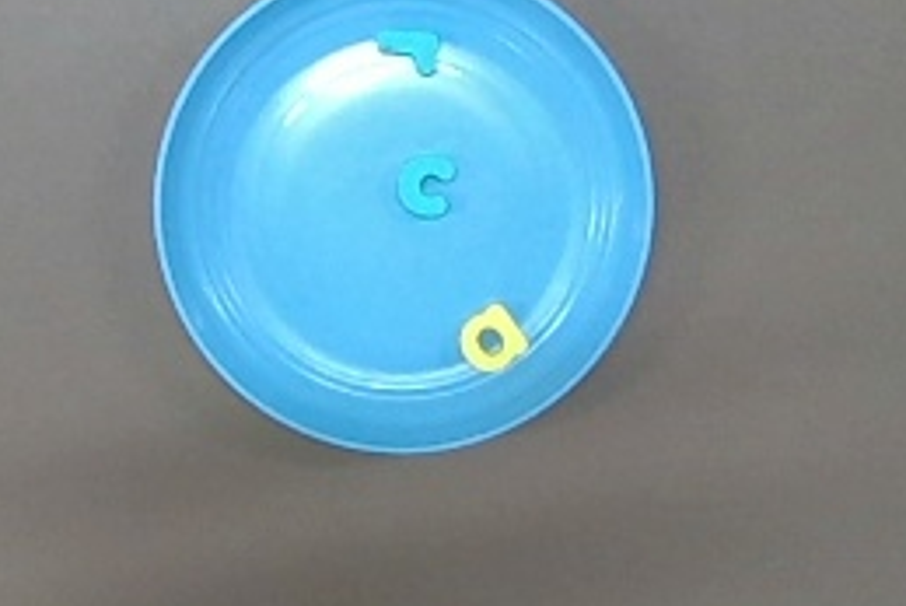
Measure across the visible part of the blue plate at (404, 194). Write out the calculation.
Actual span ≈ 19.8 cm
Edge pixels: (155, 203), (652, 203)
Span in pixels = 652 - 155 = 497 px
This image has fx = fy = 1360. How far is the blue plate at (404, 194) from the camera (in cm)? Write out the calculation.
Depth = focal length · actual span / span in pixels = 1360 · 19.8 / 497 = 54.2 cm
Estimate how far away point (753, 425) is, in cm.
57.5
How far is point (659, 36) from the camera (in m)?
0.548
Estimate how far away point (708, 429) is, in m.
0.576
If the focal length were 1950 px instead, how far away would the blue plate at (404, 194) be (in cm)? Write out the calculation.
Depth = focal length · actual span / span in pixels = 1950 · 19.8 / 497 = 77.7 cm
